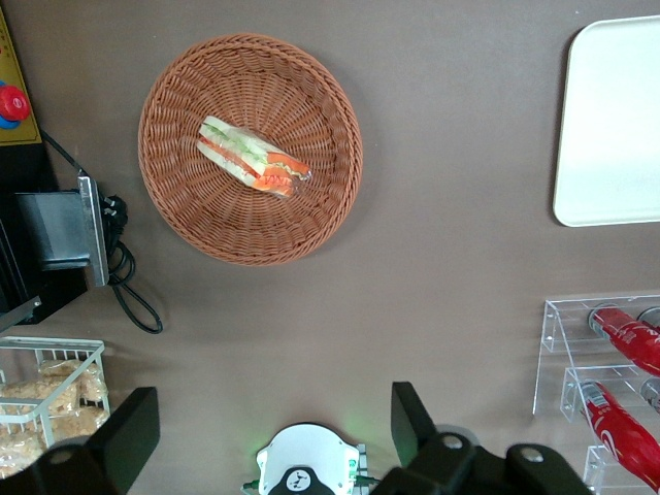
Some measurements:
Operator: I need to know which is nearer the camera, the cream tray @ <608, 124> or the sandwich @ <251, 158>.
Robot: the sandwich
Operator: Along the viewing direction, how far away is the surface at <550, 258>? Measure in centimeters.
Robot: 60.8 cm
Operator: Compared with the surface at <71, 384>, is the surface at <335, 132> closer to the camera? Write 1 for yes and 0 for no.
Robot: 1
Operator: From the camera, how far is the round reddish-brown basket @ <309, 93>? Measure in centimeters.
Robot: 52.5 cm
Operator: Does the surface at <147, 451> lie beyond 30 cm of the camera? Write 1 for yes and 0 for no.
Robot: 0
